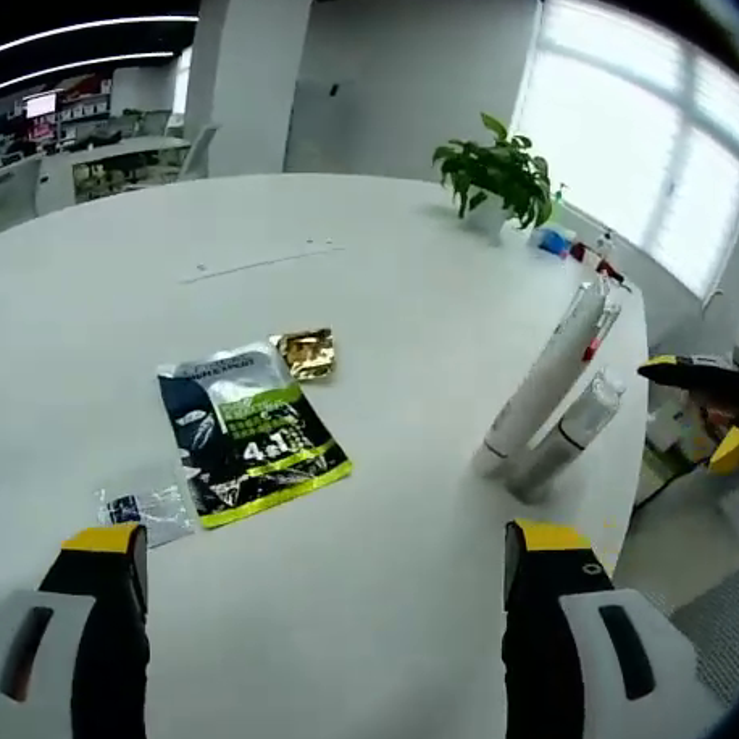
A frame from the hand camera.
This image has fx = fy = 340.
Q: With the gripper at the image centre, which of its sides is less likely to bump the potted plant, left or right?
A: left
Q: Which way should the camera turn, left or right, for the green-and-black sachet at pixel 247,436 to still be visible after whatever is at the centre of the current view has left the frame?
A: left
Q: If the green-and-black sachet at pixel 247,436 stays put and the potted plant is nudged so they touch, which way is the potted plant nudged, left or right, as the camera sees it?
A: left
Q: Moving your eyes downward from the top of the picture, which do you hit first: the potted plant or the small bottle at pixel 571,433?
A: the potted plant
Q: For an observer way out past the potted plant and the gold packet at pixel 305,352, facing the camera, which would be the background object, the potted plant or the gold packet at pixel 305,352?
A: the gold packet
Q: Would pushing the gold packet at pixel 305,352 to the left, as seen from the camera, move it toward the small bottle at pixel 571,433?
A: no
